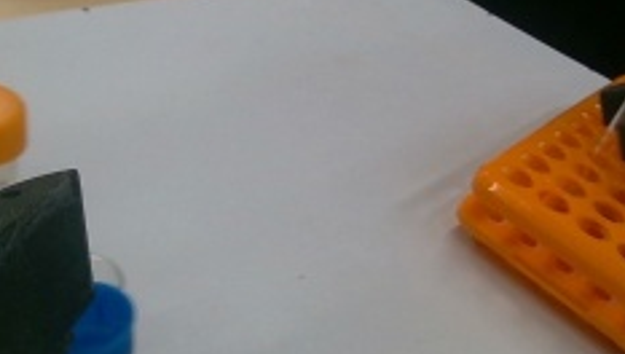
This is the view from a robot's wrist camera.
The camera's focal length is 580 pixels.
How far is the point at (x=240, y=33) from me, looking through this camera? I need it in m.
About 0.471 metres from the camera.
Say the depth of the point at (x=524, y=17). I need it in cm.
About 124.7 centimetres from the camera.
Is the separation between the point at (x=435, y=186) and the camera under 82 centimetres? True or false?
True.
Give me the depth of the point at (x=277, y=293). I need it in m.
Roughly 0.275 metres from the viewpoint.
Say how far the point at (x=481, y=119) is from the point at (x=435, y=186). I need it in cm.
About 10.6 centimetres, straight-line.
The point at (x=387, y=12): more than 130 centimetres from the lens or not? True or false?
False.
